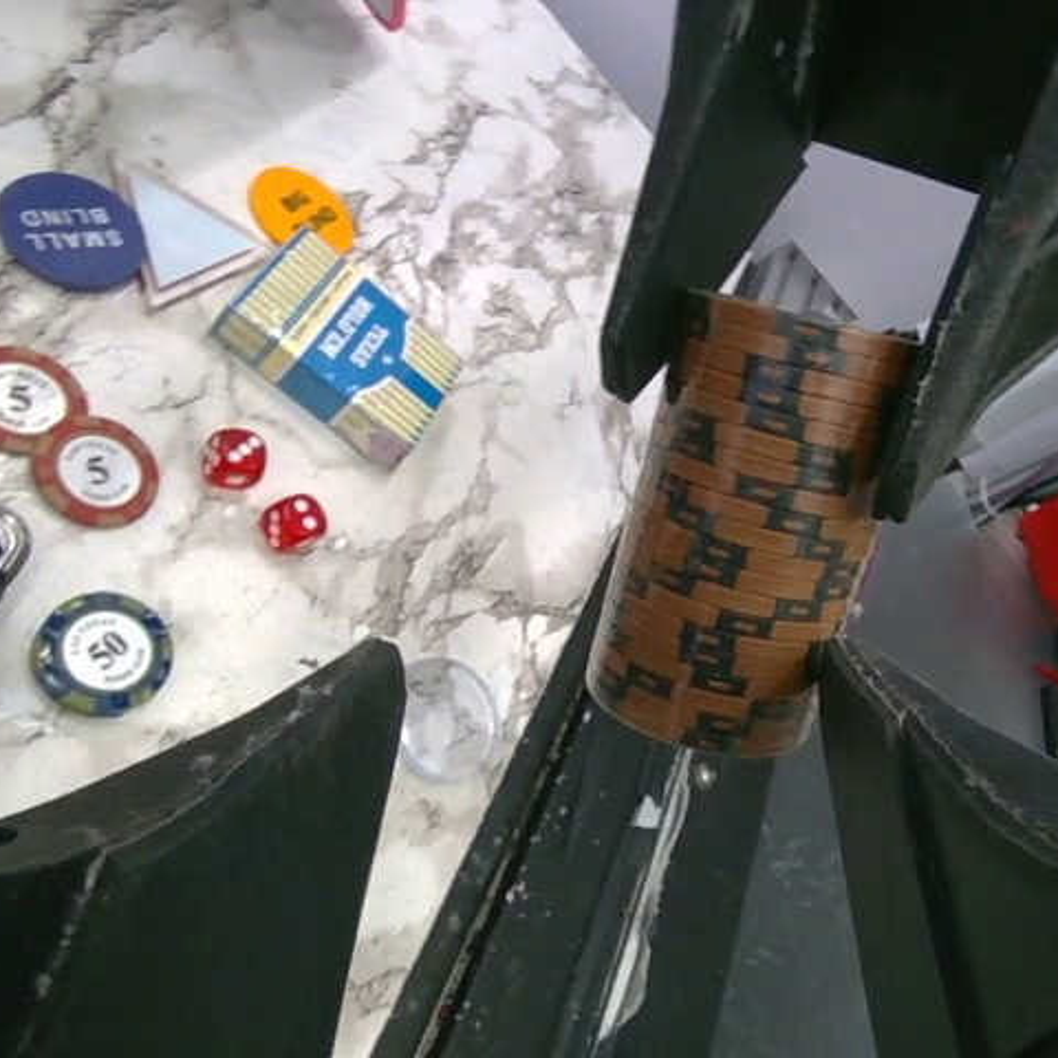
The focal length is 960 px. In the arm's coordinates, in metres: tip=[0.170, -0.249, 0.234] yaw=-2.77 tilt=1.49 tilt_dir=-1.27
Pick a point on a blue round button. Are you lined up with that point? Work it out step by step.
Blue round button: pixel (71, 232)
Spot straight below the gripper: (614, 660)
Error right in the picture ~ -0.090 m
Error up in the picture ~ 0.221 m
Picture right, in the arm's axes = (cos(yaw), sin(yaw)) = (cos(-2.77), sin(-2.77)) = (-0.932, -0.363)
Picture up, in the arm's axes = (-sin(yaw), cos(yaw)) = (0.363, -0.932)
Move = error right * picture right + error up * picture up = -0.090 * (-0.932, -0.363) + 0.221 * (0.363, -0.932) = (0.164, -0.173) m
Goal = tip + move = (0.170, -0.249) + (0.164, -0.173) = (0.334, -0.422) m
Distance to move = sqrt(0.164**2 + (-0.173)**2) = 0.238 m
Lined up (within 0.02 m)? 0.238 >= 0.02, so no
